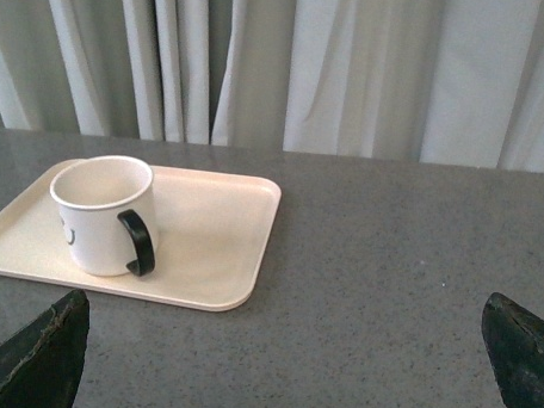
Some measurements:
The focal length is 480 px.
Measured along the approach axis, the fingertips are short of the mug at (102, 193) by 35.8 cm.
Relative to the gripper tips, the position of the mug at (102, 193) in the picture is higher.
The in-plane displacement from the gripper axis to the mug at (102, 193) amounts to 16.2 cm left and 17.5 cm down.
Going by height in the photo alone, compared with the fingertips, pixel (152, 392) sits lower.
